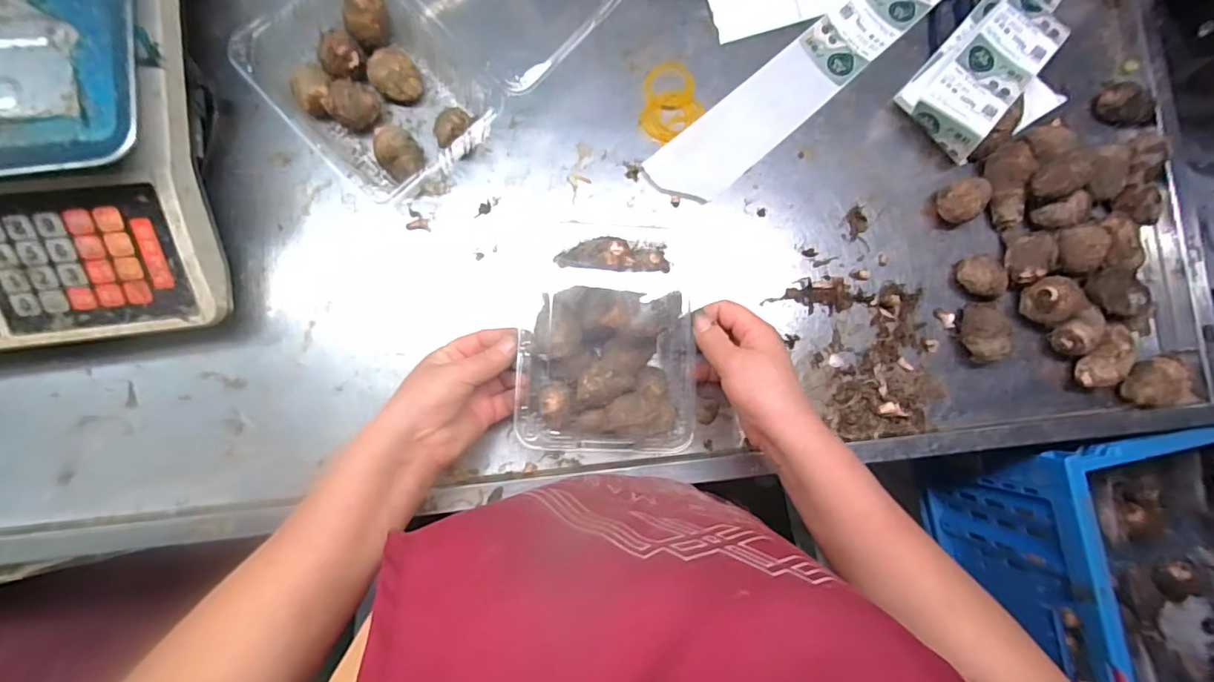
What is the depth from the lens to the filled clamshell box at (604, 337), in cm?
41.7
